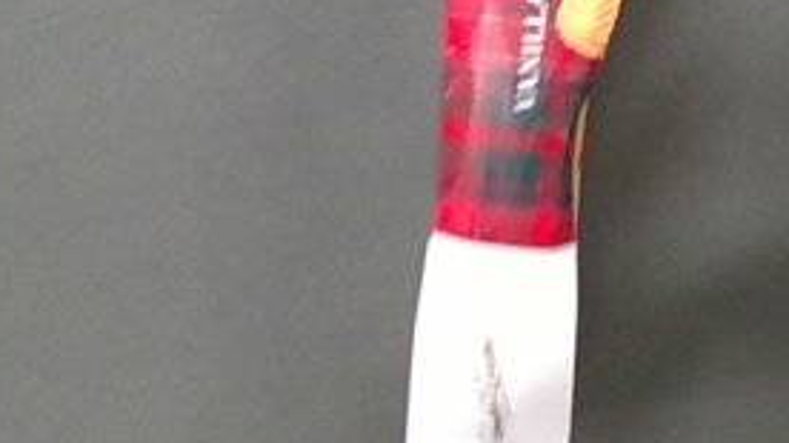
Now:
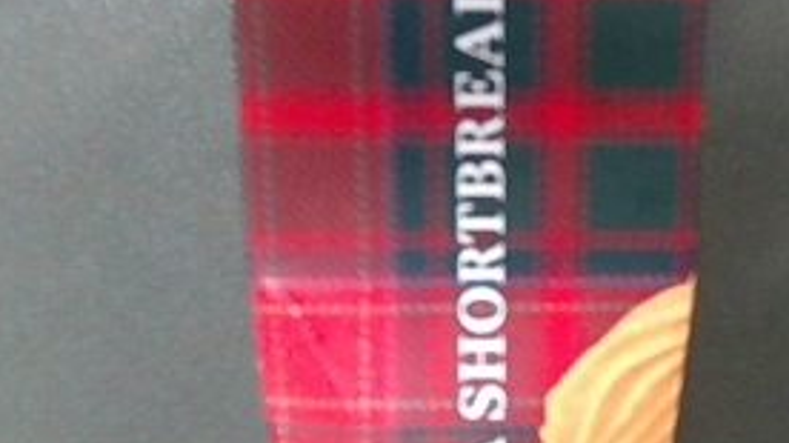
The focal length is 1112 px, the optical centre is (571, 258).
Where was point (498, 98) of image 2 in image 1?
out of view
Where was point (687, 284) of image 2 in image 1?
out of view
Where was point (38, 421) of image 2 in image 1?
[243, 76]
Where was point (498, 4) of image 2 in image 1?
out of view
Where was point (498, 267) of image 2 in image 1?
out of view
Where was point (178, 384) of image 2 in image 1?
[330, 61]
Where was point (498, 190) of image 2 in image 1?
out of view
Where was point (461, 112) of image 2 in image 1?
out of view
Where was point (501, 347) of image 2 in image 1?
out of view
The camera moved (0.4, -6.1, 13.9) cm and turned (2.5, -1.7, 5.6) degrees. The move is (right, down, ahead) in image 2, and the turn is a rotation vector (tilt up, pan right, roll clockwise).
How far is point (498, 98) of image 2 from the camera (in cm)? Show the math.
Match in image 1: out of view, so can't triangulate
Depth ≈ 9.2 cm
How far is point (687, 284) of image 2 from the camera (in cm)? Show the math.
Match in image 1: out of view, so can't triangulate
Depth ≈ 10.0 cm
